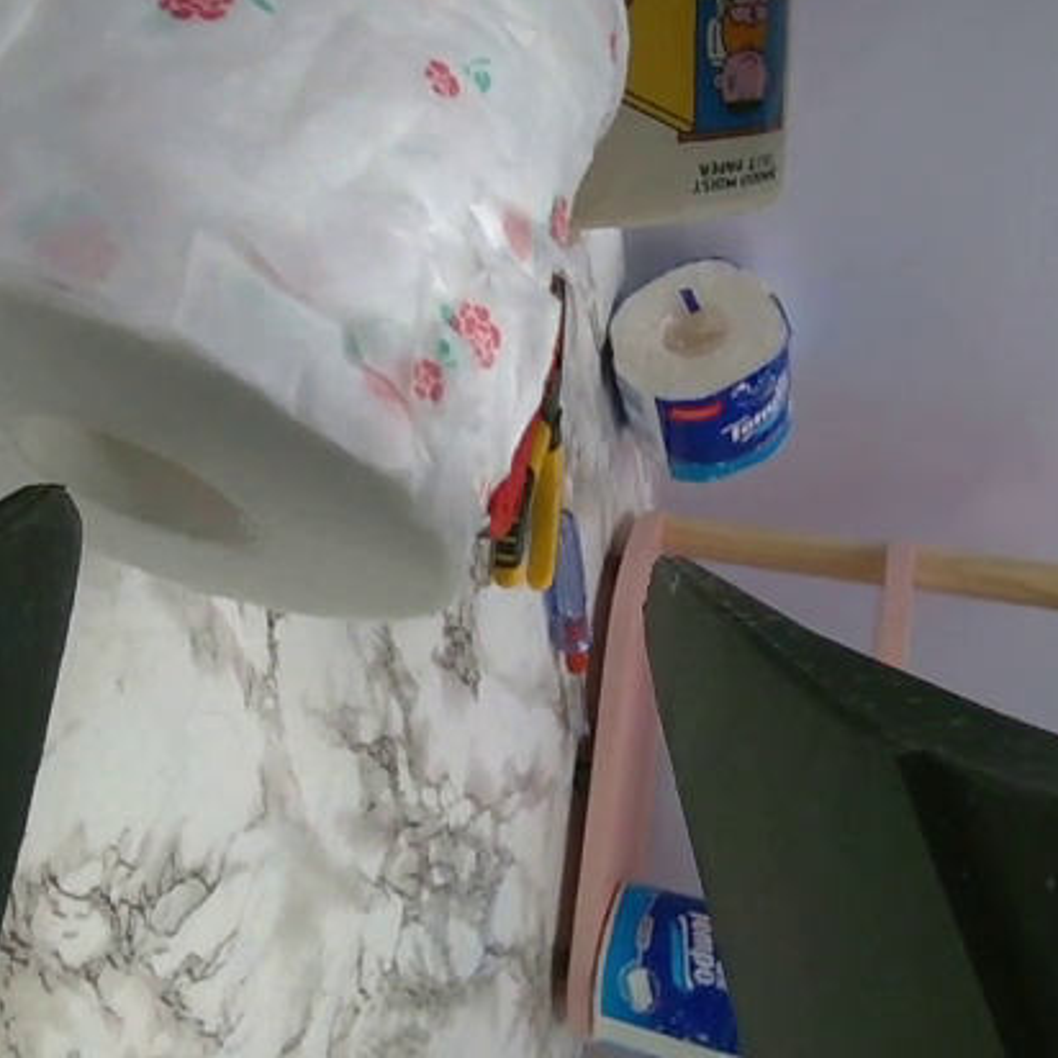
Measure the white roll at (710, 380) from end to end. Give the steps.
Actual span ≈ 13.7 cm
Edges: (679, 269), (737, 471)
Apparent span = sqrt((737 - 679)^2 + (471 - 269)^2) = 210 px
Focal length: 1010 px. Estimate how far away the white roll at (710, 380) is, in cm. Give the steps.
Distance from the camera = focal length * actual span / apparent span = 1010 * 13.7 / 210 = 65.9 cm
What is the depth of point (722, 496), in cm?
82.7
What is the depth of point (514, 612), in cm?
53.1
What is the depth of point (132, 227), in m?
0.114
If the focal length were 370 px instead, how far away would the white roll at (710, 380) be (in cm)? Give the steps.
Distance from the camera = focal length * actual span / apparent span = 370 * 13.7 / 210 = 24.1 cm
